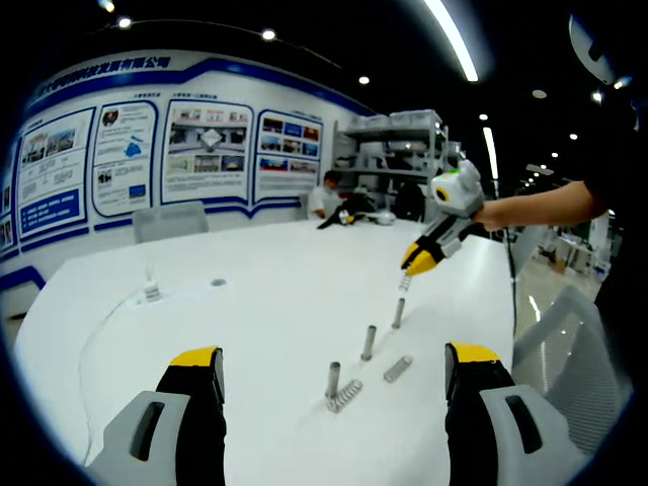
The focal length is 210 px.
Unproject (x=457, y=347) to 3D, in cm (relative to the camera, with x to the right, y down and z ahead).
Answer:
(6.4, 5.1, 8.6)

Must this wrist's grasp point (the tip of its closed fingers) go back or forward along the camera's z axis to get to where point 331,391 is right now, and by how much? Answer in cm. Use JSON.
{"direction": "forward", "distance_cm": 9.3}

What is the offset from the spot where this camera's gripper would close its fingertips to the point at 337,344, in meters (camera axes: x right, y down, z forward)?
(0.008, 0.093, 0.197)

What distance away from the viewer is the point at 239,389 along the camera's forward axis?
0.674 feet

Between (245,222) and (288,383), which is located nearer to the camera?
(288,383)

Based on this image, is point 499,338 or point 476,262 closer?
point 499,338

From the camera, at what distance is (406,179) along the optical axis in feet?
8.779

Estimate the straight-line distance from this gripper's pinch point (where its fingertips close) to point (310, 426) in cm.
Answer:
14.6

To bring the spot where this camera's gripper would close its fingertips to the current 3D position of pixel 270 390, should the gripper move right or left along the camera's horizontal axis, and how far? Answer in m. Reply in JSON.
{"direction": "left", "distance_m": 0.077}

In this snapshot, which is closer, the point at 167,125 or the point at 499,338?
the point at 499,338

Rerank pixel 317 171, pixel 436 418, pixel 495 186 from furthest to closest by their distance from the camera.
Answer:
pixel 495 186
pixel 317 171
pixel 436 418

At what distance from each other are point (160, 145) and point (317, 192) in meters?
1.814

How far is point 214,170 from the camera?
1818 mm

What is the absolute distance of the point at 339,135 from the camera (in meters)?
2.869

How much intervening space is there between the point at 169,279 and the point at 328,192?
2.226 metres

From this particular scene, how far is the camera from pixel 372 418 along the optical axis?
183mm

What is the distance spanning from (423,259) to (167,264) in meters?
0.681

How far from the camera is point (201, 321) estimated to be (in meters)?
0.320

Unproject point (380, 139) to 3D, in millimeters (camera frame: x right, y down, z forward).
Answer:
(730, -1595, 2807)

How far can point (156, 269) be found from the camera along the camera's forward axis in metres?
0.479

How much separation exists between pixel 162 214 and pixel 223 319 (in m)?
0.834

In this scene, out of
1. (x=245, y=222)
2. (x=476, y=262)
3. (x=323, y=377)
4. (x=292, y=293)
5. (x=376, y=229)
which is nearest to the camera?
(x=323, y=377)

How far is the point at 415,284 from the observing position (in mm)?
540

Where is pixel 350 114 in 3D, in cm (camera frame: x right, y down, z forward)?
(32.0, -209.1, 290.4)

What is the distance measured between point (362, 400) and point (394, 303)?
26.3cm

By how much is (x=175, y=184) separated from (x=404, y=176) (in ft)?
8.454

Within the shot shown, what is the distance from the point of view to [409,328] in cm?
35.5
